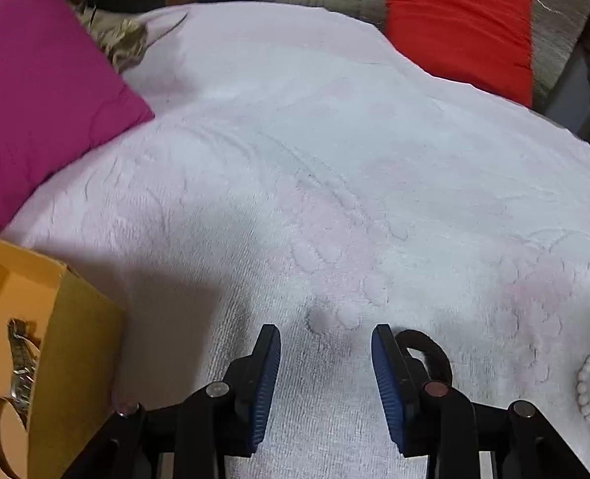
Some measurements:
Question: For this image, determine the depth of the red cushion seen at x=459, y=33.
Answer: 18.8 in

Question: How far back from the lens is the spot at pixel x=239, y=408?
Answer: 2.9 in

Question: I'm trying to figure out if the spot at pixel x=255, y=463 or the spot at pixel x=450, y=367 is closer to the camera. Which?
Answer: the spot at pixel x=255, y=463

Question: I need to know if the spot at pixel x=315, y=110 is closer than 23 in to the camera.
Answer: yes

Question: How far into the scene is the spot at pixel x=396, y=472, counting from the camera?
Answer: 4.5 in

Question: Give the depth of the spot at pixel x=429, y=98 relative to the camera.
Answer: 13.1 in

